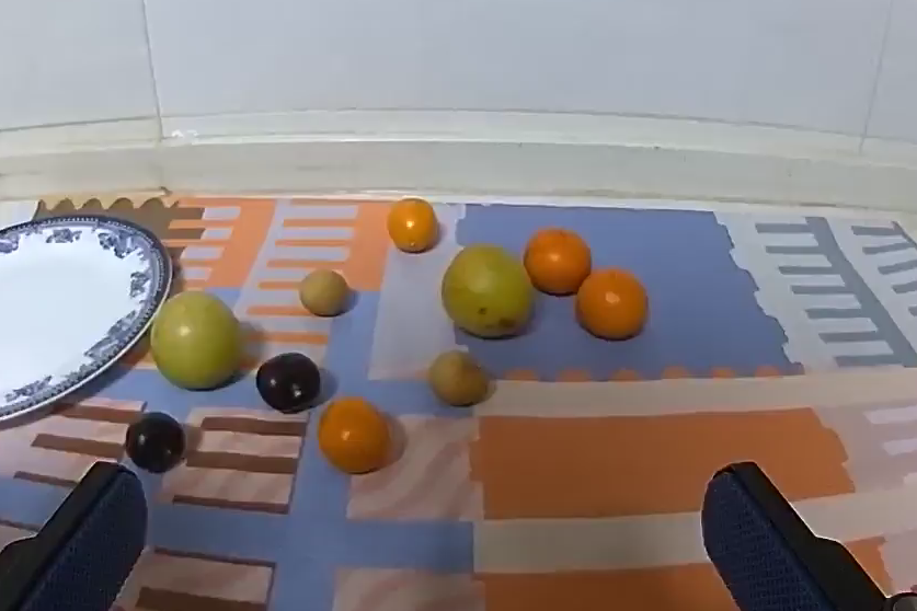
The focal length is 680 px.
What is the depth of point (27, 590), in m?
0.068
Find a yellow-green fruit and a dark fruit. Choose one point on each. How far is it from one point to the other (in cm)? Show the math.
Yellow-green fruit: pixel (484, 289), depth ≈ 34.5 cm
Dark fruit: pixel (290, 379), depth ≈ 31.0 cm
Offset across the image ≈ 10.2 cm
Depth offset = 34.5 − 31.0 = 3.5 cm
Total distance = √(offset across the image² + depth offset²) = √(10.2² + 3.5²) = 10.8 cm
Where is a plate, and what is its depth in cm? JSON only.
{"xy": [22, 314], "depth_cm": 37.9}
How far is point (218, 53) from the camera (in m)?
0.476
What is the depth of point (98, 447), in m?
0.294
